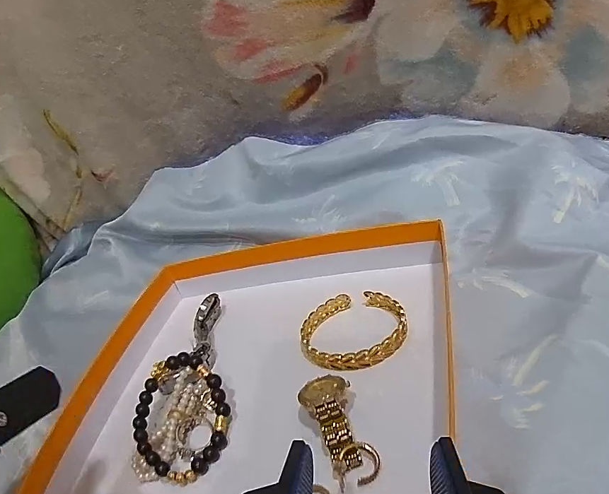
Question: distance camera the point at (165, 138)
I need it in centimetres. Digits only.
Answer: 44.7

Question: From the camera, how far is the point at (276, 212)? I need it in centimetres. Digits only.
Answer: 35.6

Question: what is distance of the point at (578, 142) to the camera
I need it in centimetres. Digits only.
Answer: 28.5

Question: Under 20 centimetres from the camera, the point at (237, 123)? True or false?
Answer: false

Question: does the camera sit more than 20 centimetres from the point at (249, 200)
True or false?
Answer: true

